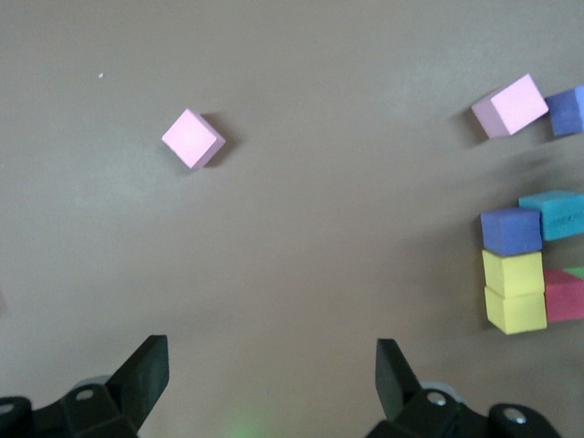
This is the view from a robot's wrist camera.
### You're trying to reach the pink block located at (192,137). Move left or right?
Left.

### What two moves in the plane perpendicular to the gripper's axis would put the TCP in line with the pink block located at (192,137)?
0.141 meters left, 0.156 meters up.

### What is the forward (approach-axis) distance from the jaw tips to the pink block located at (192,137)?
0.368 meters.

